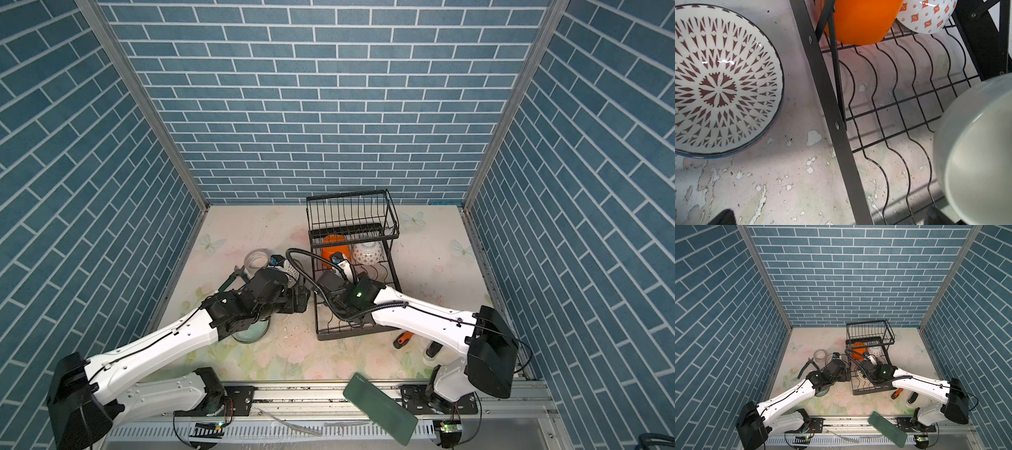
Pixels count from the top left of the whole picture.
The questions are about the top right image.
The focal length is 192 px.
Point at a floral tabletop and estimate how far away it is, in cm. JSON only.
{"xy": [738, 185], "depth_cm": 21.8}
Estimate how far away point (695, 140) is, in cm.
16.0
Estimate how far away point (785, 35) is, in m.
0.276
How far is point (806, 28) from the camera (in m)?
0.228
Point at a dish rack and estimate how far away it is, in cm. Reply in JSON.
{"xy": [821, 78], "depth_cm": 21.5}
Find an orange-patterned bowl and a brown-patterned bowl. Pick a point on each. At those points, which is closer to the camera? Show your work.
Orange-patterned bowl: pixel (928, 6), depth ≈ 27.5 cm
Brown-patterned bowl: pixel (699, 80), depth ≈ 19.0 cm
Depths: 19.0 < 27.5
Closer: brown-patterned bowl
